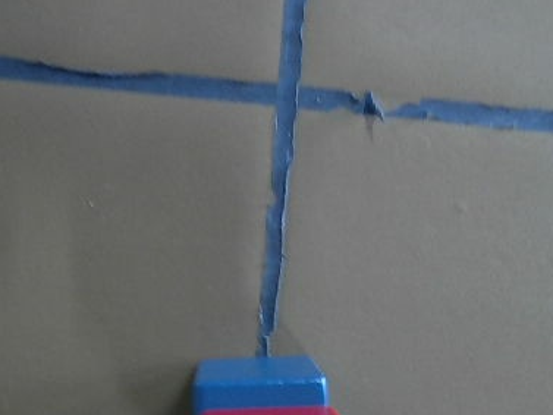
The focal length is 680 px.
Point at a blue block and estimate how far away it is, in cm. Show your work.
Position in the image: (253, 382)
Opposite edges: (194, 389), (325, 377)
Apparent size = sqrt((325 - 194)^2 + (389 - 377)^2) = 132 px
Physical size ≈ 4.9 cm
Depth = focal length * physical size / apparent size = 680 * 4.9 / 132 = 25.2 cm
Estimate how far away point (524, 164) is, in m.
0.306
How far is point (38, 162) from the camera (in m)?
0.296
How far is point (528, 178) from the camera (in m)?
0.306
